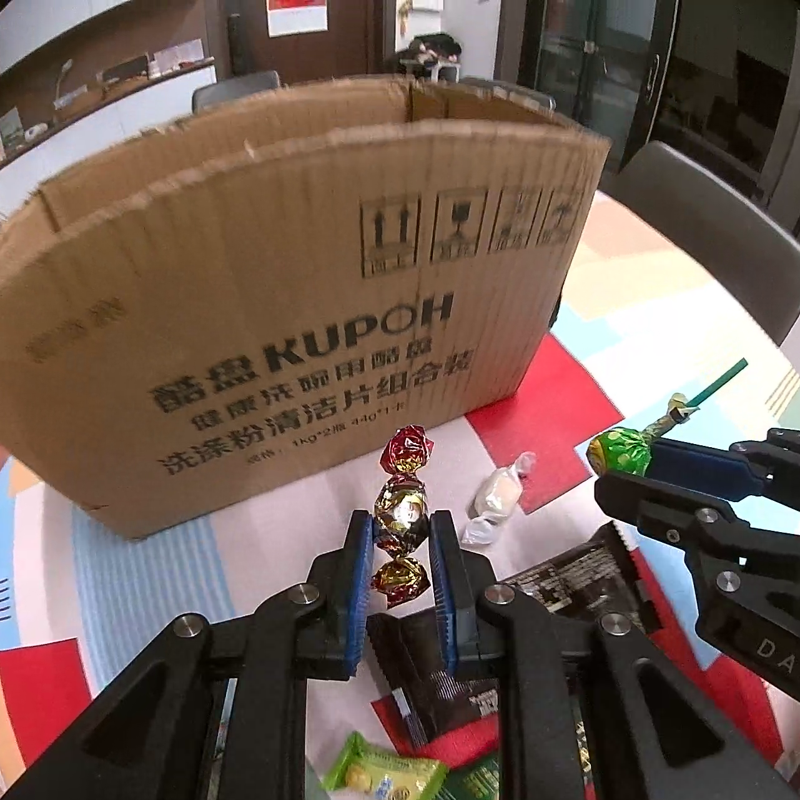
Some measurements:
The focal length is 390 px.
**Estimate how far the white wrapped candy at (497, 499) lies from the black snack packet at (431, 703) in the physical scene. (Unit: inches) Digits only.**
3.8

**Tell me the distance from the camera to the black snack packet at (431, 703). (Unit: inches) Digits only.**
4.8

